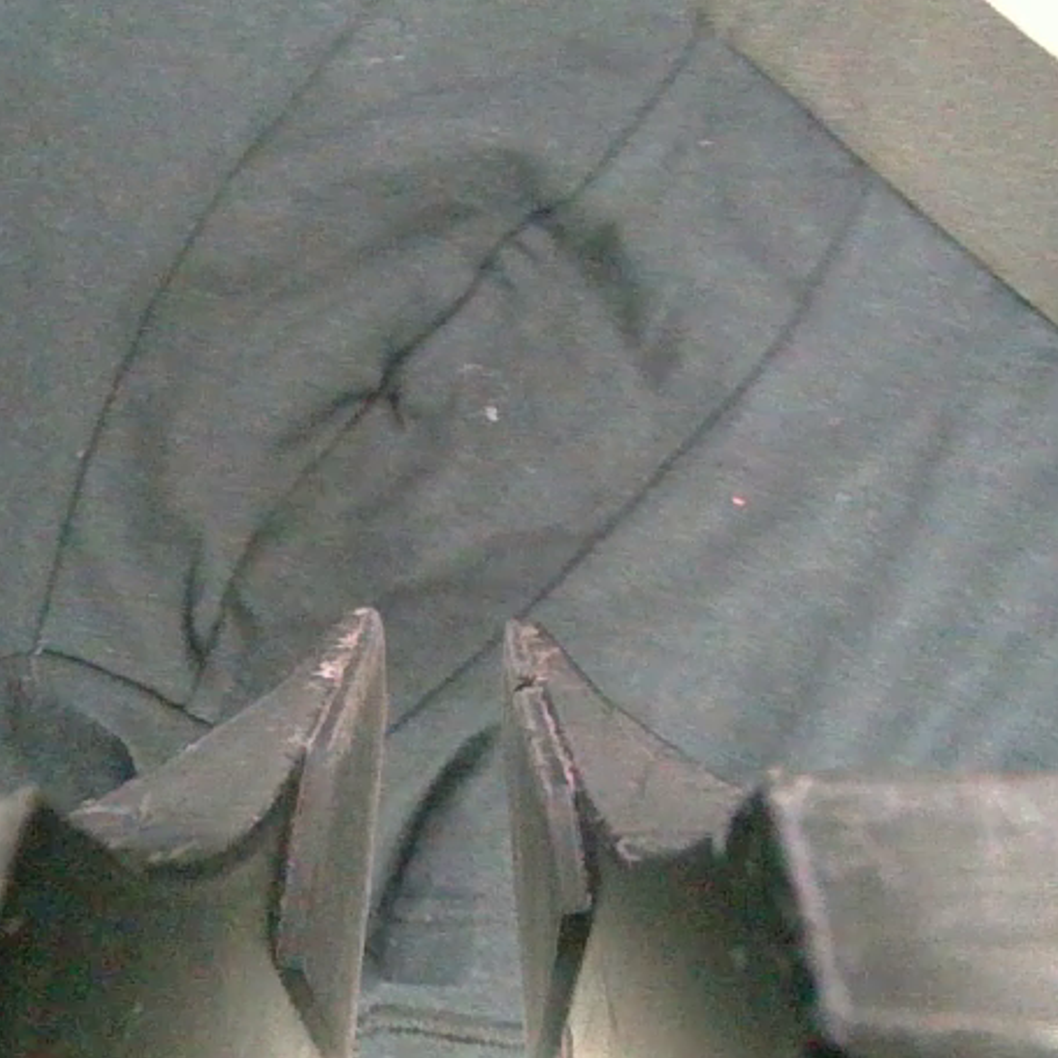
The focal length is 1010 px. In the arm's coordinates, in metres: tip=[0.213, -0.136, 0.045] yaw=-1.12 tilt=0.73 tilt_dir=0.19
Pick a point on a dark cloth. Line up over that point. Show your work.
Dark cloth: pixel (103, 312)
Spot straight below the gripper: (397, 584)
Offset right in the picture ≈ -0.048 m
Offset up in the picture ≈ 0.049 m
Picture right, in the arm's axes = (cos(yaw), sin(yaw)) = (cos(-1.12), sin(-1.12)) = (0.436, -0.900)
Picture up, in the arm's axes = (-sin(yaw), cos(yaw)) = (0.900, 0.436)
Move = offset right × picture right + offset up × picture up = -0.048 × (0.436, -0.900) + 0.049 × (0.900, 0.436) = (0.023, 0.065) m
New position = tip + move = (0.213, -0.136) + (0.023, 0.065) = (0.236, -0.071) m
Distance to move = √(0.023² + 0.065²) = 0.069 m
Lined up to begin with (within 0.02 m)? 0.069 ≥ 0.02, so no
